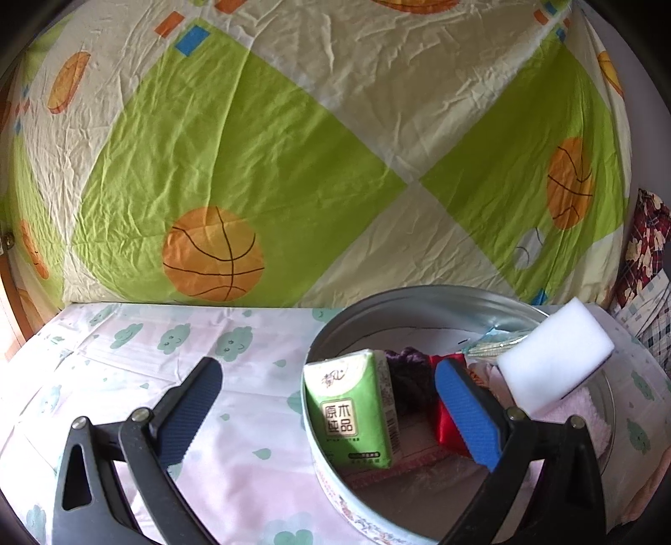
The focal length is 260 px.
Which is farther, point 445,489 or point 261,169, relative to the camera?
point 261,169

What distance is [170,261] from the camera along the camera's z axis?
300 millimetres

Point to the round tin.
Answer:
[420,296]

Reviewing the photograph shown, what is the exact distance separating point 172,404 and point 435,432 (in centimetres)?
14.7

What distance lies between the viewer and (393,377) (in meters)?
0.155

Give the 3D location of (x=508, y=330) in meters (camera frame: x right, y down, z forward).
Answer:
(0.218, 0.053, 0.253)

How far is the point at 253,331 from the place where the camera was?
0.319 metres

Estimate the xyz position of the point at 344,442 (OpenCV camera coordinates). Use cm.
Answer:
(0.9, 8.7, 12.4)

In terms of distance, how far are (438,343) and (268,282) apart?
229 millimetres

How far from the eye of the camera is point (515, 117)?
0.216 m

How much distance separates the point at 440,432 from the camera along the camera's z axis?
0.125m

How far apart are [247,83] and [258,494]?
374mm

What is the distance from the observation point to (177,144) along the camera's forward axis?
0.227m

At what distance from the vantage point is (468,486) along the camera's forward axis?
0.380ft

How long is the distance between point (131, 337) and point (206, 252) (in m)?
0.183

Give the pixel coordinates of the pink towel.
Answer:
(587, 419)

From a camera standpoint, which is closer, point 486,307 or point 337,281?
point 486,307

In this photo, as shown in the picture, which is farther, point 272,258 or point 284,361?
point 272,258

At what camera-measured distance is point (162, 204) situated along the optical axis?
25.9 centimetres

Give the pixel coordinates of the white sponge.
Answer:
[554,356]
